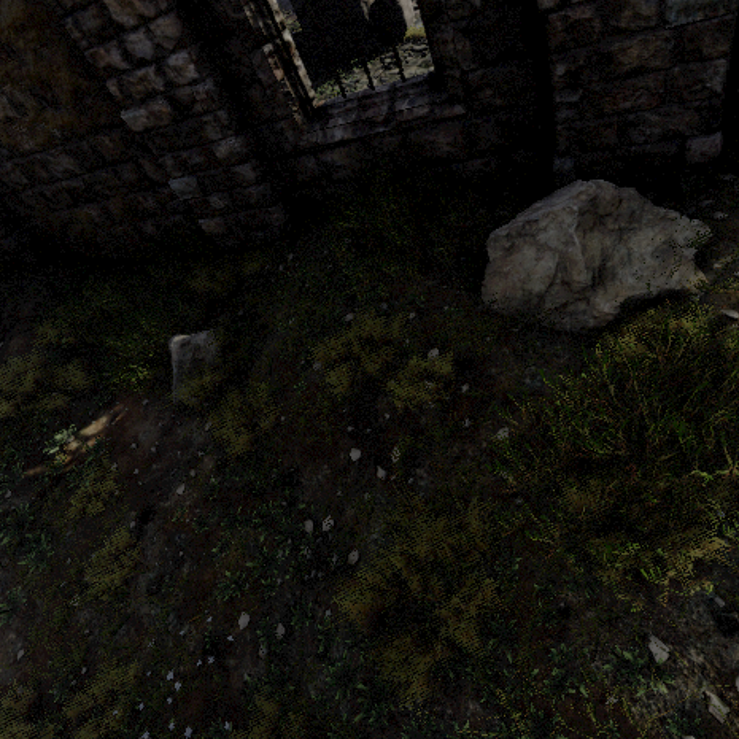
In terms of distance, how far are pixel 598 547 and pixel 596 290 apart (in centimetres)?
206

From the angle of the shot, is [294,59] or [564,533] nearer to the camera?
[564,533]

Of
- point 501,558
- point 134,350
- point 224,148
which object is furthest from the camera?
point 134,350

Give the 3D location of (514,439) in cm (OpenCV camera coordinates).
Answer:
(105, 50, 387)

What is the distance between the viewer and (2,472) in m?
6.22

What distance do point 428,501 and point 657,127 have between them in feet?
12.6

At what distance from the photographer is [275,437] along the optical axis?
5.22 meters

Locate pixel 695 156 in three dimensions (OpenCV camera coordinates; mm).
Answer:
(2954, -1955, 4633)

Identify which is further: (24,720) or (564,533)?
(24,720)

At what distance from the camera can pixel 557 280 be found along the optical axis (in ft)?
14.3

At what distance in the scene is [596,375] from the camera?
4037mm

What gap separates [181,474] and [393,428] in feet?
8.50

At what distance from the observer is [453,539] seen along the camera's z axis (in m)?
3.59

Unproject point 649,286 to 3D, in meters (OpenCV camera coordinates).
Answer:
(2.24, -0.68, 4.16)

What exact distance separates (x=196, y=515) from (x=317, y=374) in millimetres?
1897

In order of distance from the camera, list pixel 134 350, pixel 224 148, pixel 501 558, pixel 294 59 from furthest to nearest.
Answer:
pixel 134 350 → pixel 224 148 → pixel 294 59 → pixel 501 558

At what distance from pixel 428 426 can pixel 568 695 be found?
6.47ft

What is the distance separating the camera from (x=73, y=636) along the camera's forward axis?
16.3 ft

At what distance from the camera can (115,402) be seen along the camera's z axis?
6.63m

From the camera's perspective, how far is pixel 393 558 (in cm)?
373

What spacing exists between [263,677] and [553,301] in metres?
3.83

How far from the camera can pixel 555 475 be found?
12.3 feet

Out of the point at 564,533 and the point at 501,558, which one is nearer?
the point at 564,533
